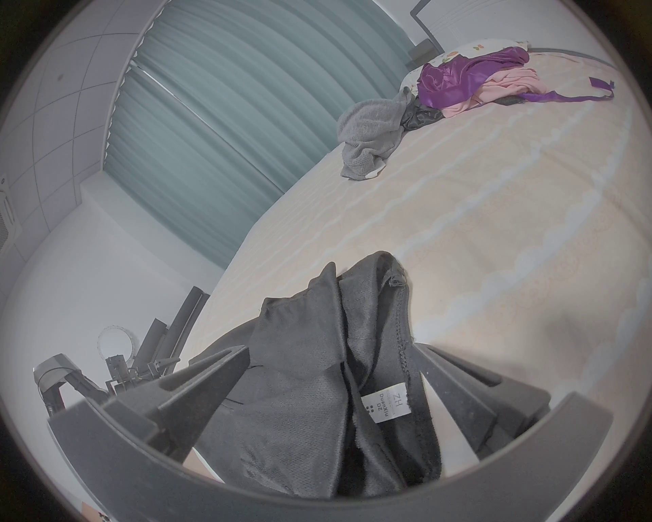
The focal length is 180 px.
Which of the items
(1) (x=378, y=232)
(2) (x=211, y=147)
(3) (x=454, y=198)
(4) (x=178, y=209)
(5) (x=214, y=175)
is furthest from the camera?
(4) (x=178, y=209)

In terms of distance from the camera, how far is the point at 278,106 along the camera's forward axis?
107.3cm

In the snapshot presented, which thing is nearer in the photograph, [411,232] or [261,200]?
[411,232]

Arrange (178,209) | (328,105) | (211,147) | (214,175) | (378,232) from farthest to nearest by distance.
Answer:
1. (178,209)
2. (214,175)
3. (211,147)
4. (328,105)
5. (378,232)

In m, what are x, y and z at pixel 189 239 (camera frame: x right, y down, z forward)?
(-1.874, -0.307, 2.046)

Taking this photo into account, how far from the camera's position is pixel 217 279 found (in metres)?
2.288

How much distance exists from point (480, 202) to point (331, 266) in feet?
0.521

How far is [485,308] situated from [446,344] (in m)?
0.032

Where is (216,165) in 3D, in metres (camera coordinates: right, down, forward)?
(-1.046, -0.923, 1.402)

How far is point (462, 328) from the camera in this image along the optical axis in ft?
0.280

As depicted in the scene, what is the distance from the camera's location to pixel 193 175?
1458mm

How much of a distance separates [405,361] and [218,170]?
197.4cm

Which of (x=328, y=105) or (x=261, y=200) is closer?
(x=328, y=105)

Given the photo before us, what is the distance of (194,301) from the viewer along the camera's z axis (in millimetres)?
1942

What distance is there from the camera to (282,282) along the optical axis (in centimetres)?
30.4

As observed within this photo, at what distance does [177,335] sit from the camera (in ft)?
5.175

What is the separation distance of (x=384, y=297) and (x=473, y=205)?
0.376 feet

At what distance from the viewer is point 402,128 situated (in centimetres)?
33.0

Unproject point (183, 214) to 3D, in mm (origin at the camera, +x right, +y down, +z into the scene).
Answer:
(-1761, -581, 1788)

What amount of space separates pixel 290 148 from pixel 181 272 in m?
2.036

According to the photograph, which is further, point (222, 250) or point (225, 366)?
point (222, 250)

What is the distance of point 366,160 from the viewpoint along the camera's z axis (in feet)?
0.942

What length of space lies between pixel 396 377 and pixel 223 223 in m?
2.219
